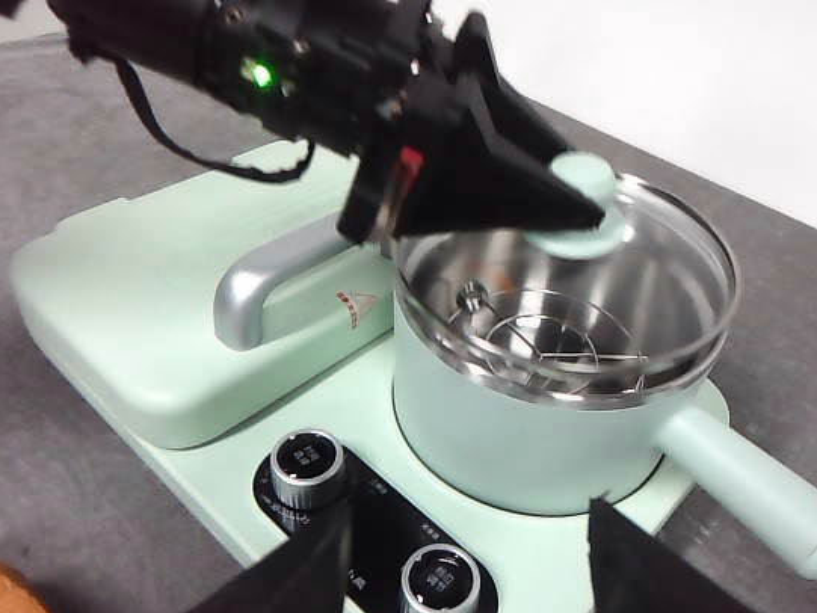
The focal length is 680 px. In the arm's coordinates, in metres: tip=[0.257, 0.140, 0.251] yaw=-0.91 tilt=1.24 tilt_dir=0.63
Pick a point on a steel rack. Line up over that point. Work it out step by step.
Steel rack: pixel (554, 340)
Going straight down, the gripper lands: below the image
Gap right in the image ≈ 0.056 m
Gap up in the image ≈ 0.210 m
Image right, in the arm's axes = (cos(yaw), sin(yaw)) = (cos(-0.91), sin(-0.91)) = (0.614, -0.790)
Image up, in the arm's axes = (-sin(yaw), cos(yaw)) = (0.790, 0.614)
Move = gap right · image right + gap up · image up = 0.056 · (0.614, -0.790) + 0.210 · (0.790, 0.614) = (0.200, 0.085) m
New position = tip + move = (0.257, 0.140) + (0.200, 0.085) = (0.457, 0.225) m
Length of the move = √(0.200² + 0.085²) = 0.217 m
Lined up already (within 0.02 m)? 0.217 ≥ 0.02, so no
